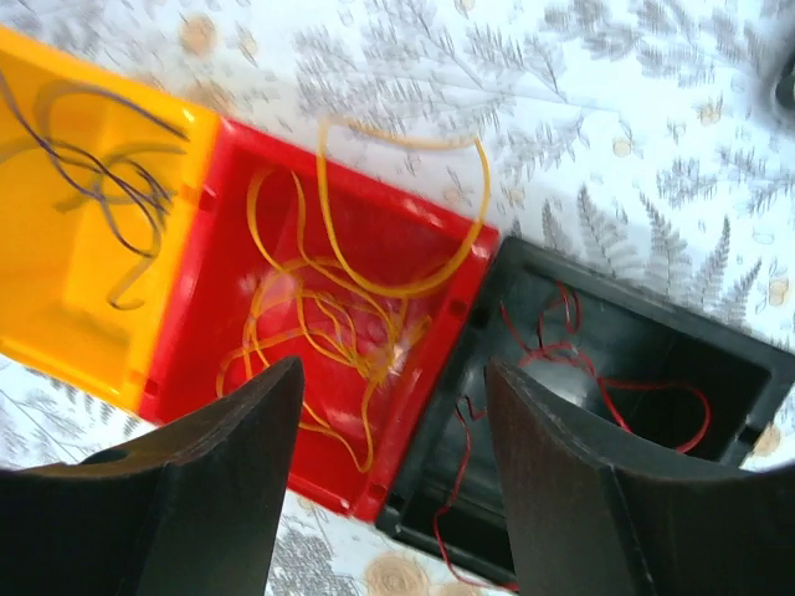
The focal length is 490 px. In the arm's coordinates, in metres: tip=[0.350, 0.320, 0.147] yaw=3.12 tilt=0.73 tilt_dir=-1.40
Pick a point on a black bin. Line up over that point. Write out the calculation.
Black bin: at (639, 338)
Going straight down, the gripper lands at: (419, 326)
Error right in the picture ~ 0.108 m
Error up in the picture ~ -0.016 m
Picture right, in the arm's axes = (cos(yaw), sin(yaw)) = (cos(3.12), sin(3.12)) = (-1.000, 0.022)
Picture up, in the arm's axes = (-sin(yaw), cos(yaw)) = (-0.022, -1.000)
Move = error right * picture right + error up * picture up = 0.108 * (-1.000, 0.022) + (-0.016) * (-0.022, -1.000) = (-0.108, 0.018) m
New position = tip + move = (0.350, 0.320) + (-0.108, 0.018) = (0.242, 0.338) m
Distance to move = sqrt((-0.108)**2 + 0.018**2) = 0.109 m
Lined up already (within 0.02 m)? 0.109 >= 0.02, so no
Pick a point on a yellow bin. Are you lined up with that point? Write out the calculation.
Yellow bin: at (65, 261)
Going straight down, the gripper lands at: (419, 326)
Error right in the picture ~ -0.224 m
Error up in the picture ~ 0.020 m
Picture right, in the arm's axes = (cos(yaw), sin(yaw)) = (cos(3.12), sin(3.12)) = (-1.000, 0.022)
Picture up, in the arm's axes = (-sin(yaw), cos(yaw)) = (-0.022, -1.000)
Move = error right * picture right + error up * picture up = -0.224 * (-1.000, 0.022) + 0.020 * (-0.022, -1.000) = (0.224, -0.025) m
New position = tip + move = (0.350, 0.320) + (0.224, -0.025) = (0.574, 0.295) m
Distance to move = sqrt(0.224**2 + (-0.025)**2) = 0.225 m
Lined up (within 0.02 m)? 0.225 >= 0.02, so no
